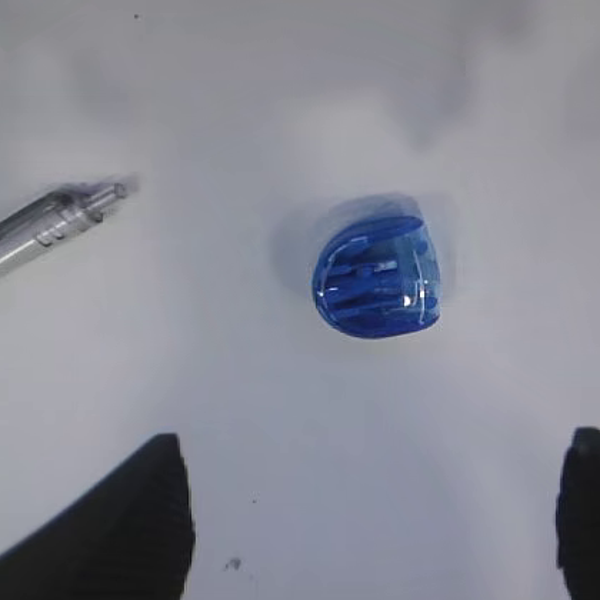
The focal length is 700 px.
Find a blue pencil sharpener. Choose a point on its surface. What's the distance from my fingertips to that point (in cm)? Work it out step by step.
Where the fingertips would meet: pixel (370, 450), depth ≈ 12.1 cm
Blue pencil sharpener: pixel (377, 282), depth ≈ 22.2 cm
Ahead = object depth - fingertip depth = 22.2 - 12.1 = 10.1 cm
Right of the fingertips ≈ 0.1 cm
Down from the fingertips ≈ -3.2 cm
Distance = sqrt(ahead^2 + right^2 + down^2) = sqrt(10.1^2 + 0.1^2 + (-3.2)^2) = 10.6 cm
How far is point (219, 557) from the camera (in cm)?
27.3
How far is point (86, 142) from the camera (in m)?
0.226
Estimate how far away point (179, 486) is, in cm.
11.2
